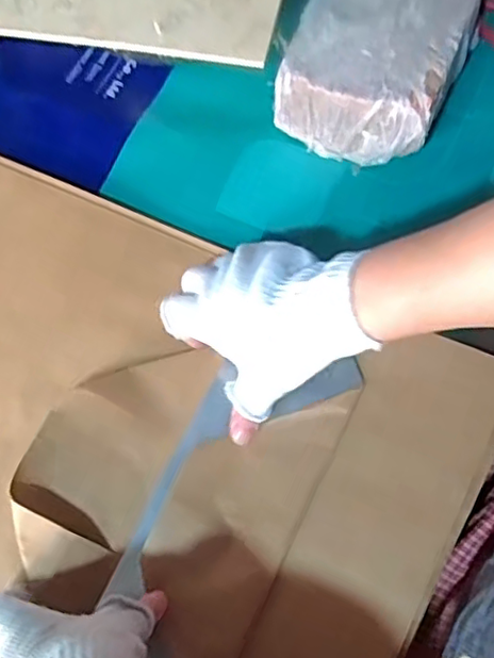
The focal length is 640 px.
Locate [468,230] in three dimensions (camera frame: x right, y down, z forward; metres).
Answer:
(0.115, -0.049, 0.342)

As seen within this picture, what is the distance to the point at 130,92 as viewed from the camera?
584 millimetres

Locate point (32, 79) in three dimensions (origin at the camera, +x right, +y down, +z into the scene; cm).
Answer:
(-17.9, -20.4, 59.0)

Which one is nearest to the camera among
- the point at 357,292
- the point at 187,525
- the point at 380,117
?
the point at 357,292

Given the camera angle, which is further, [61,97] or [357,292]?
[61,97]

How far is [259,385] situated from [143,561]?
13.9cm

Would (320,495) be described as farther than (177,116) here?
No

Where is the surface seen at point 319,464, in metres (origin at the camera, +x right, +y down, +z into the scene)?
(0.050, 0.094, 0.428)

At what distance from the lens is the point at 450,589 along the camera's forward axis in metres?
0.436

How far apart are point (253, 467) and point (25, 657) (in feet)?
0.591

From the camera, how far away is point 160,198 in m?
0.535

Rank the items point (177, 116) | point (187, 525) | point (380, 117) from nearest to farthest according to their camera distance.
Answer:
point (187, 525), point (380, 117), point (177, 116)

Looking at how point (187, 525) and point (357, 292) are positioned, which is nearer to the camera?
point (357, 292)

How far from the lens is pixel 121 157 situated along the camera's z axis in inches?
21.74

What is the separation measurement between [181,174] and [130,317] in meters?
0.132

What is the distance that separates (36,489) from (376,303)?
9.66 inches

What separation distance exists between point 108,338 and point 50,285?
0.064m

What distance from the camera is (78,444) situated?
43.0cm

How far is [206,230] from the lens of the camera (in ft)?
1.727

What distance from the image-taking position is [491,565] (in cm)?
37.7

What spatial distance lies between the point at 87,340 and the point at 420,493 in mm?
263

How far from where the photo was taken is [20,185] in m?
0.538

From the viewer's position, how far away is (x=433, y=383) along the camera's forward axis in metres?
0.440
